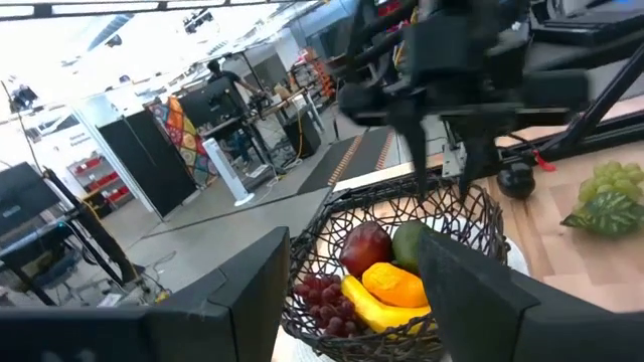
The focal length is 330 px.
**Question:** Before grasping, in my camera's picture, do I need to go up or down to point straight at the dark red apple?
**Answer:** Down

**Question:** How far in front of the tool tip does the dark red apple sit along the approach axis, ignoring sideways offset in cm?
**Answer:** 32.6 cm

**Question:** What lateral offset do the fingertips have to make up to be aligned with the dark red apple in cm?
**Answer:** 5.2 cm right

